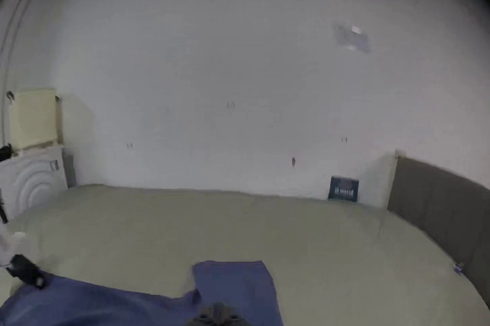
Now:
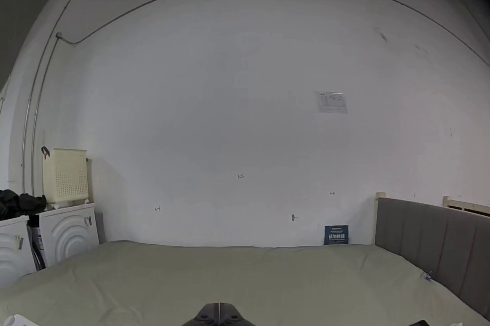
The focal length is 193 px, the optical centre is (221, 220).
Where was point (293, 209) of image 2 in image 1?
[294, 154]
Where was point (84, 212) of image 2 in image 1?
[50, 156]
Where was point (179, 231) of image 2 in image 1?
[154, 171]
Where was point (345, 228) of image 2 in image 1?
[356, 183]
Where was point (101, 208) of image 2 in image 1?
[71, 149]
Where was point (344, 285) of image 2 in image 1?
[360, 260]
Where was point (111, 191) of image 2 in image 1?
[81, 130]
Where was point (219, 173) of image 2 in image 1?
[204, 100]
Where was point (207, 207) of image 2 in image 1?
[187, 141]
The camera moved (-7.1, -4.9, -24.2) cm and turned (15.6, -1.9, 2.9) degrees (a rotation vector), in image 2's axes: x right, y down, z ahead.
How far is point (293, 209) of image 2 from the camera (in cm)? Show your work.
Match in image 1: (294, 154)
Lens distortion: too large to triangulate
Depth ≈ 120.6 cm
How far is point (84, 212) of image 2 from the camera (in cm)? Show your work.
Match in image 1: (50, 156)
Lens distortion: too large to triangulate
Depth ≈ 132.6 cm
